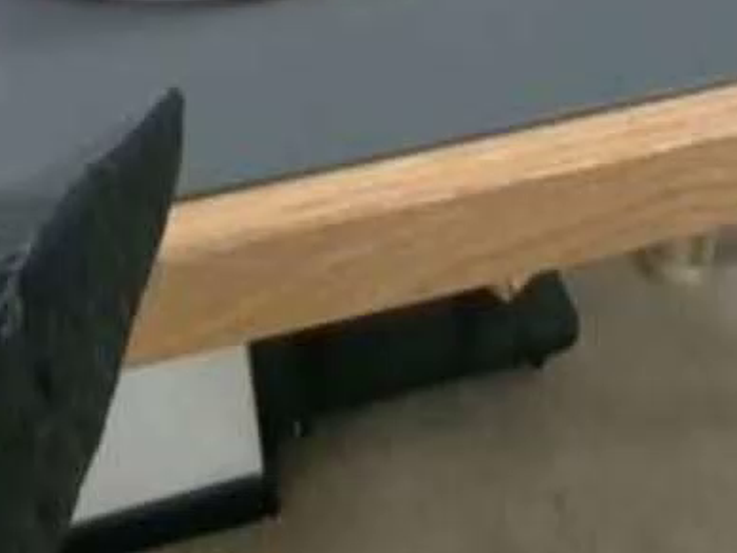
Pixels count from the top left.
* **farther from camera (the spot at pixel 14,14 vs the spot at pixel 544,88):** The spot at pixel 14,14.
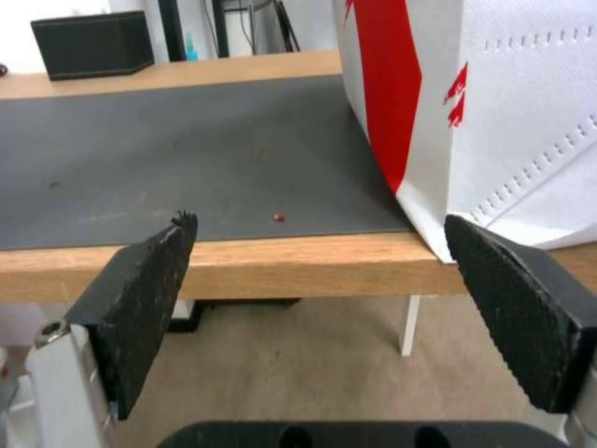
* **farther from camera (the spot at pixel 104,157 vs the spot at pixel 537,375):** The spot at pixel 104,157.
